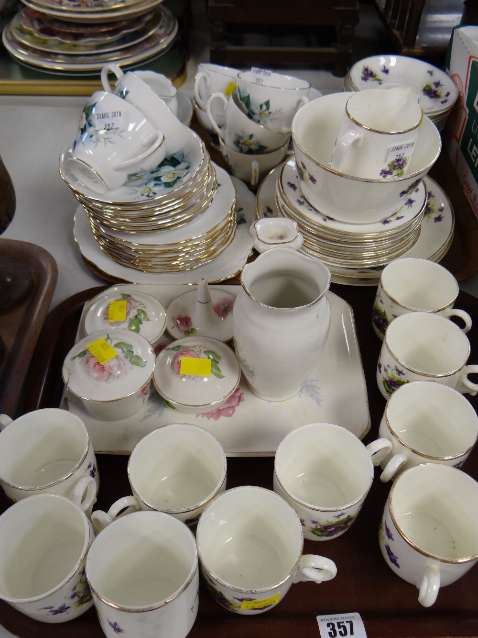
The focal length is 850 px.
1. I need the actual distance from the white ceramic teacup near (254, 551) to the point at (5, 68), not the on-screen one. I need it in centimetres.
75.0 centimetres
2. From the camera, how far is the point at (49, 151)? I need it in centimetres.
102.5 centimetres
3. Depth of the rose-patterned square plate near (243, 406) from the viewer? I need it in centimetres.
73.5 centimetres
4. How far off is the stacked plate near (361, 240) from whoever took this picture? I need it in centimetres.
78.8 centimetres
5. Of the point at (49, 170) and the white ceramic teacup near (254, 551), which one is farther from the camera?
the point at (49, 170)
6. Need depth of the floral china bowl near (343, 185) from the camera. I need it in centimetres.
74.6 centimetres
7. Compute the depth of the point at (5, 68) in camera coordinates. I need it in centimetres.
111.0 centimetres
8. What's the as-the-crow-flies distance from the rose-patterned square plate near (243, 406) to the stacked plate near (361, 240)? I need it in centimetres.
19.2 centimetres
